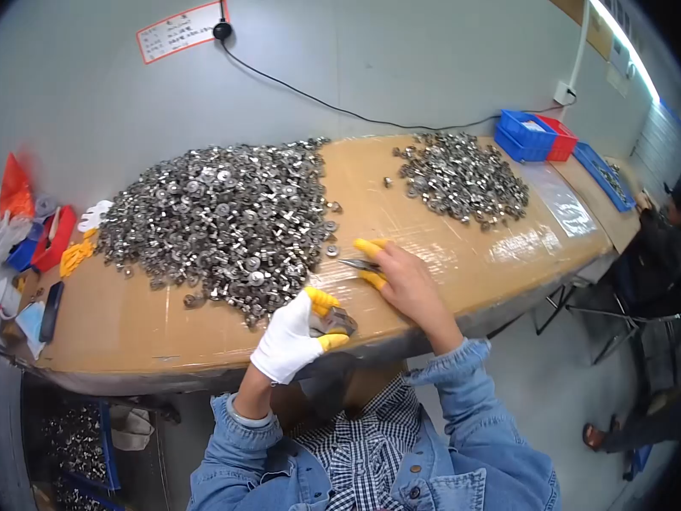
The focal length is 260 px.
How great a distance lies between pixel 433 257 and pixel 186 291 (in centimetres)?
42.0

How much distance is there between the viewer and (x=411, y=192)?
19.95 inches

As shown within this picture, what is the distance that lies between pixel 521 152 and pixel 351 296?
688mm

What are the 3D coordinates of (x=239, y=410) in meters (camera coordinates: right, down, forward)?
(-0.134, 0.211, 0.292)

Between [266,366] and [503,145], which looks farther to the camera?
[503,145]

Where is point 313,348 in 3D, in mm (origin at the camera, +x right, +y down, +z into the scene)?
(-32, 113, 305)

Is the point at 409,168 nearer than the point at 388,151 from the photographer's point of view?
Yes

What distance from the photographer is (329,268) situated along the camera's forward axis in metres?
0.42

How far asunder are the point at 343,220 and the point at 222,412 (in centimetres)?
38.2

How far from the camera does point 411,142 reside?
2.069ft

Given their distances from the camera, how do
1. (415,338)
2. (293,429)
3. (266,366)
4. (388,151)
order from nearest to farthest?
(266,366) → (415,338) → (293,429) → (388,151)

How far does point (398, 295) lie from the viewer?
352mm

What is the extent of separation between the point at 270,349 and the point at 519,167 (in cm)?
80.3

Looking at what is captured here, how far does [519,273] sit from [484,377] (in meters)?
0.21

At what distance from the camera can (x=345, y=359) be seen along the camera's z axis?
1.305 feet

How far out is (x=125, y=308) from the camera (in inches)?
13.59

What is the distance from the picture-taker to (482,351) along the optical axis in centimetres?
33.2

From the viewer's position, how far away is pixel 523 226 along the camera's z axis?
48.1 cm

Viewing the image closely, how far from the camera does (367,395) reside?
60.5 cm

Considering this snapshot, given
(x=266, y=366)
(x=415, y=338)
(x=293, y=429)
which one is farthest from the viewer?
(x=293, y=429)

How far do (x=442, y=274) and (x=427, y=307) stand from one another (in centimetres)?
9.1

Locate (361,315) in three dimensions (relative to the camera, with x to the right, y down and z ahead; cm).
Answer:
(3.1, 8.7, 37.5)
